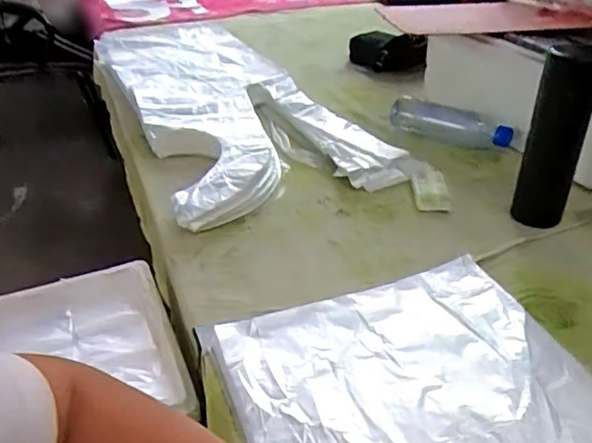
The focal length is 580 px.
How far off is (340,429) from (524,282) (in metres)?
0.298

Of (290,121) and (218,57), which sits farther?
(218,57)

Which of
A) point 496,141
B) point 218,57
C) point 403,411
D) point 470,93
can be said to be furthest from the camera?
point 218,57

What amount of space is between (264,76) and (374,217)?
51.1cm

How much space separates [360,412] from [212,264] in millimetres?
288

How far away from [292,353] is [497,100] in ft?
2.337

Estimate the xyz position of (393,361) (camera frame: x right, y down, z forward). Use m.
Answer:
(0.091, 0.131, 0.539)

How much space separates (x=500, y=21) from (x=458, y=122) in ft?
1.287

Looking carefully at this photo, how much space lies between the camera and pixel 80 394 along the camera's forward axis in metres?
0.339

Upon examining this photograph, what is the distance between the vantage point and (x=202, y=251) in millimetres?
723

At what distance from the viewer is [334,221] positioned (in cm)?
78.3

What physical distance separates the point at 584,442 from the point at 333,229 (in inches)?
15.45

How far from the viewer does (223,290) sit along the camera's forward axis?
2.184 feet

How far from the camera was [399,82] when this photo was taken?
1257 millimetres

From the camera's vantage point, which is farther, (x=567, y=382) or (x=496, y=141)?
(x=496, y=141)

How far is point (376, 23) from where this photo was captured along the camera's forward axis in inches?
57.55

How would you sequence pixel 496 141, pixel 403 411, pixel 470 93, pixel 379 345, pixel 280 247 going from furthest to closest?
pixel 470 93 → pixel 496 141 → pixel 280 247 → pixel 379 345 → pixel 403 411

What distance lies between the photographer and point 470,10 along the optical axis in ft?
3.830

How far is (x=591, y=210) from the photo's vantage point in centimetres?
76.5

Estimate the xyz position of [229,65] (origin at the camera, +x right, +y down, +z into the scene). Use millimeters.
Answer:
(-146, -341, 1261)

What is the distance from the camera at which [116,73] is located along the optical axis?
4.039ft

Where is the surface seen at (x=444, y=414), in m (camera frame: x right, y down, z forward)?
(0.126, 0.164, 0.489)

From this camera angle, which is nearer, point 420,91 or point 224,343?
point 224,343
